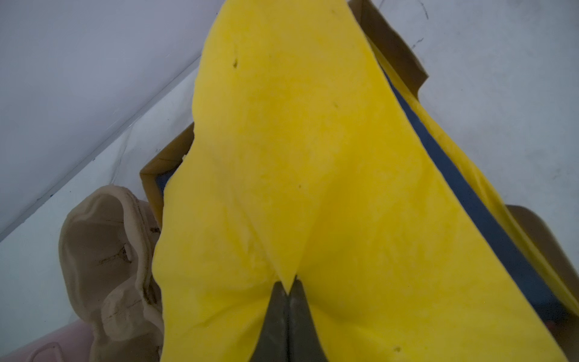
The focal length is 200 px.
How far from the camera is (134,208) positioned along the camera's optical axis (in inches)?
7.13

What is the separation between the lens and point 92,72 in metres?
0.212

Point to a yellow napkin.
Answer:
[298, 157]

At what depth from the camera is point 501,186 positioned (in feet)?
0.477

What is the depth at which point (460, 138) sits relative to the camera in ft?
0.507

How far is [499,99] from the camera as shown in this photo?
0.489 ft

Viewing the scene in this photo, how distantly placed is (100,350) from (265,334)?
0.713ft

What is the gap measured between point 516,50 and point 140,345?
393 millimetres

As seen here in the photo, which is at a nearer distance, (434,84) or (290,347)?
(290,347)

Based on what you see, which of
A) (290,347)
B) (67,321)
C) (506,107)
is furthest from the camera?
(67,321)

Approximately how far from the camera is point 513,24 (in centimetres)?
14.9

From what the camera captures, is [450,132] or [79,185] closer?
[450,132]

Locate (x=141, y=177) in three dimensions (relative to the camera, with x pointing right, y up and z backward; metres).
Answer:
(-0.119, -0.002, -0.168)

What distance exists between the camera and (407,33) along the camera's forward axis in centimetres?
17.0

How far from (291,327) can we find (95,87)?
0.301 meters

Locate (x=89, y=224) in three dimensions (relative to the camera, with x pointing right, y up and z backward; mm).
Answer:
(-200, -48, -206)

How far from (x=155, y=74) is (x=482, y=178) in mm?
333

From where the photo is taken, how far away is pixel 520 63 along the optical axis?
5.78 inches
